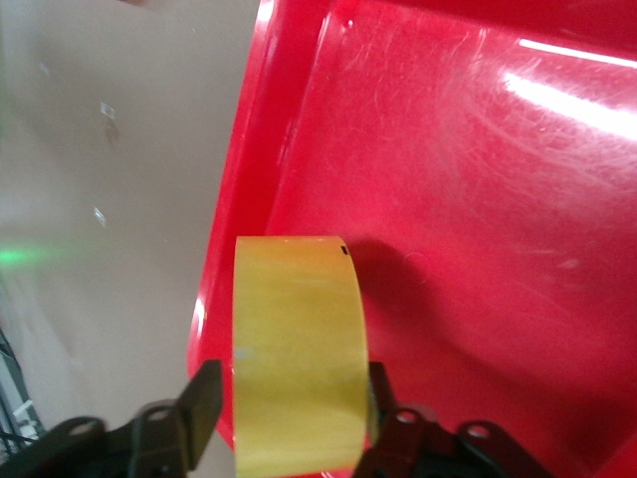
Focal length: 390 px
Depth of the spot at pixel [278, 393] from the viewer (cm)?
13.2 cm
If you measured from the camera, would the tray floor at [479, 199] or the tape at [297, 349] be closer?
the tape
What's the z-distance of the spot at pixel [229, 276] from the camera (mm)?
278 mm
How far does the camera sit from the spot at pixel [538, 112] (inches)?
6.0 in
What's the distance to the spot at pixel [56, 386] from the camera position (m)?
0.723 m
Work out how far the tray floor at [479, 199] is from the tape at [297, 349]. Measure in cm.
10.4 cm
